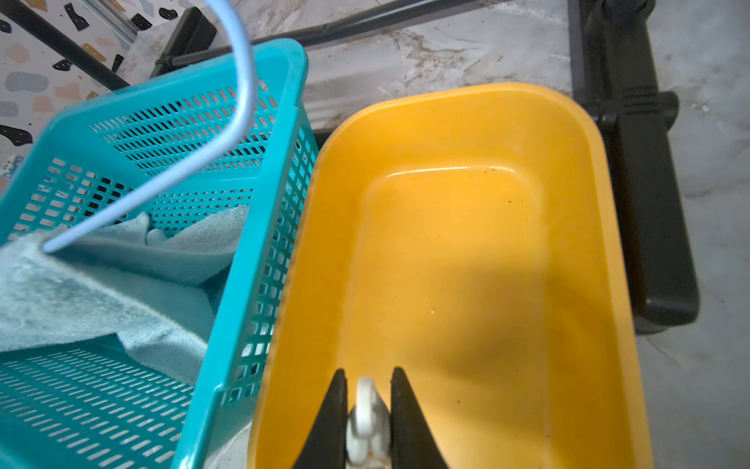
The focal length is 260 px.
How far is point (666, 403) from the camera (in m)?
0.134
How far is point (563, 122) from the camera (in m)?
0.140
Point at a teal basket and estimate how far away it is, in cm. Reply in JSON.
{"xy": [92, 411], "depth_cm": 17.7}
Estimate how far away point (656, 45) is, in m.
0.196
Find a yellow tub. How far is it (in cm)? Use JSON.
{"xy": [457, 274], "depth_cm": 18.5}
